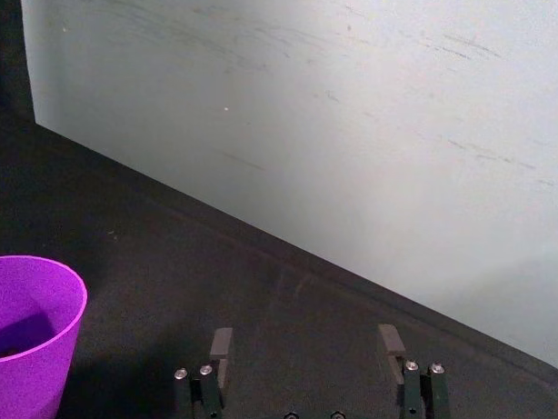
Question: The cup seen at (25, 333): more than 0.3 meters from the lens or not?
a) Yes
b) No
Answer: b)

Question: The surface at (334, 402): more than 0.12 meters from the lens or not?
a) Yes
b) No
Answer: a)

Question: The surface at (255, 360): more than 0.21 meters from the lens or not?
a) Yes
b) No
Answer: a)

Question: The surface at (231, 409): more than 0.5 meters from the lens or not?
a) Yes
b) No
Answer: b)

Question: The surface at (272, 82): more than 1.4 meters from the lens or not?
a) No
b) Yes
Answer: a)

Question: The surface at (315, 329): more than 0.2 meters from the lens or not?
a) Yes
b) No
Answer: a)

